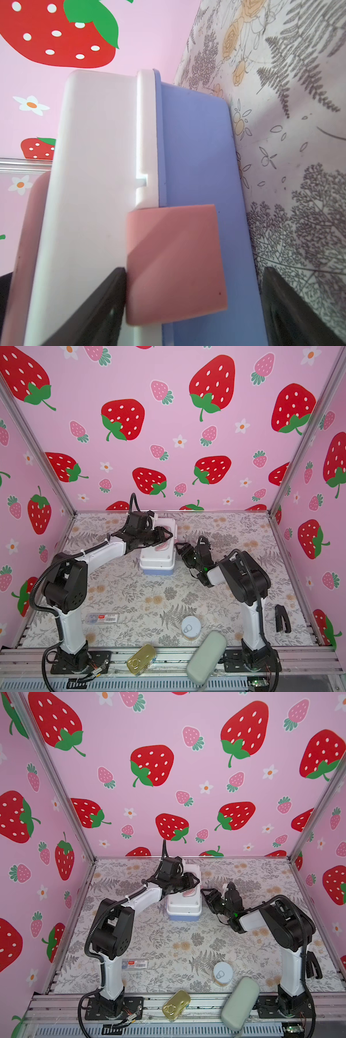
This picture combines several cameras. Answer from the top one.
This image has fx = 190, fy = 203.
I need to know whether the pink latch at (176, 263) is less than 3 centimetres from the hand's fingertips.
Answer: yes
